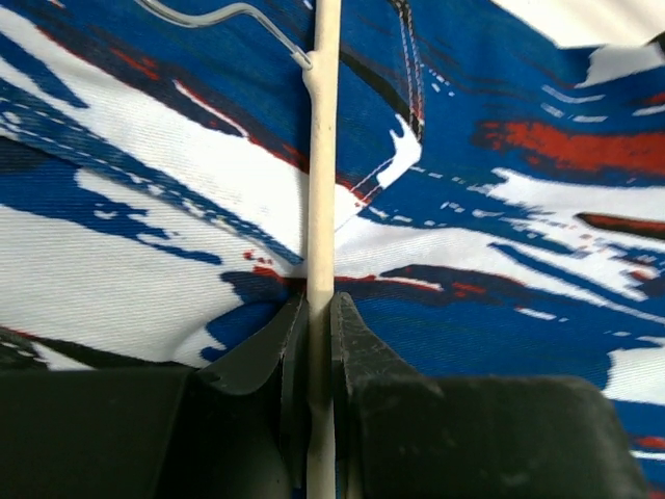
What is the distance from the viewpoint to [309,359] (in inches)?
4.95

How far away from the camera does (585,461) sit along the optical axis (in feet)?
0.097

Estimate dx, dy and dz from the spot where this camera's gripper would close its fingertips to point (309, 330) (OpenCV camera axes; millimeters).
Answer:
(-2, 7, -23)

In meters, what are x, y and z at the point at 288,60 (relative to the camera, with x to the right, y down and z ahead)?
(-0.018, -0.073, 0.152)

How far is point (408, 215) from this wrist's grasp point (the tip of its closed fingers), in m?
0.052

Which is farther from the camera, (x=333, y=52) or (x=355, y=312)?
(x=333, y=52)

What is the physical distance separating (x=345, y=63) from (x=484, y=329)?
0.124 m

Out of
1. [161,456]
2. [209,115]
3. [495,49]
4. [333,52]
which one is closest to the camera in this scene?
[161,456]

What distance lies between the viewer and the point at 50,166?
4.32 inches

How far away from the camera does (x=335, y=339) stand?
0.099m

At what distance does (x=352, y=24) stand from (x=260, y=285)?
0.385 feet

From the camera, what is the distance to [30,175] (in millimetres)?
108

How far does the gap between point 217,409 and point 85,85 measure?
0.115m

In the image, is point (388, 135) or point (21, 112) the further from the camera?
point (388, 135)

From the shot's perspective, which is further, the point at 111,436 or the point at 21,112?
the point at 21,112

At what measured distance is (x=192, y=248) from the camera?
0.124m

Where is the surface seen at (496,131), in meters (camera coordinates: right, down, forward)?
(0.077, -0.059, 0.192)

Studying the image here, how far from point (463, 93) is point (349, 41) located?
0.195 ft

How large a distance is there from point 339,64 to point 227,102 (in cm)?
5.6

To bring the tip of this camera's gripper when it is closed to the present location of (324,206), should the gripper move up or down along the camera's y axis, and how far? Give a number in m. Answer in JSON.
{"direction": "up", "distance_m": 0.033}

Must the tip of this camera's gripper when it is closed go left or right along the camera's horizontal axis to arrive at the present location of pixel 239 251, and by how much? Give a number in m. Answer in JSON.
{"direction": "left", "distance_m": 0.025}

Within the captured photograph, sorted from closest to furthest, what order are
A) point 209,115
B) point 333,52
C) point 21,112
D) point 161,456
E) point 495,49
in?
point 161,456 < point 21,112 < point 209,115 < point 333,52 < point 495,49

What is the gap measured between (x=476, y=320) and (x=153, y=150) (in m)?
0.134

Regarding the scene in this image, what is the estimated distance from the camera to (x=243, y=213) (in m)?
0.130

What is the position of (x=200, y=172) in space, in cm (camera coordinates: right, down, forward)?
(-4.1, -2.6, 12.4)

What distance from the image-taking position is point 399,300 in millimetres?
155

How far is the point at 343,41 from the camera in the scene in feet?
0.553
